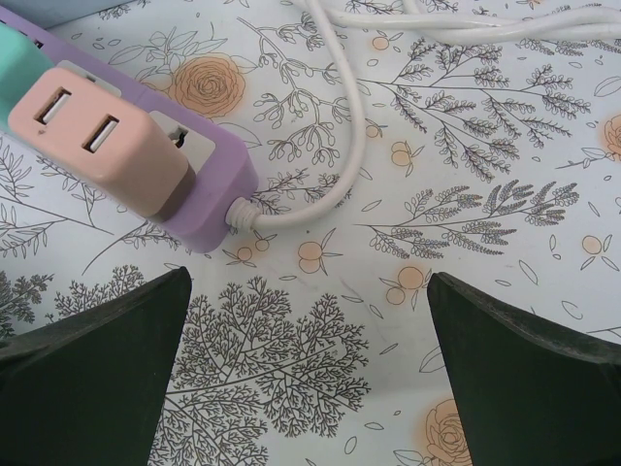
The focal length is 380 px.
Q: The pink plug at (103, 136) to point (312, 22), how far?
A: 0.150 m
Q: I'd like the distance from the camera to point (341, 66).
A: 0.200 m
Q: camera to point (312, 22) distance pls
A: 0.213 m
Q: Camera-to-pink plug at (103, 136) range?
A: 0.109 m
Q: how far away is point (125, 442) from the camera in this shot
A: 0.101 m
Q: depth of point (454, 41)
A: 0.208 m
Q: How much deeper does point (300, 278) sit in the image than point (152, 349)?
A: 0.059 m
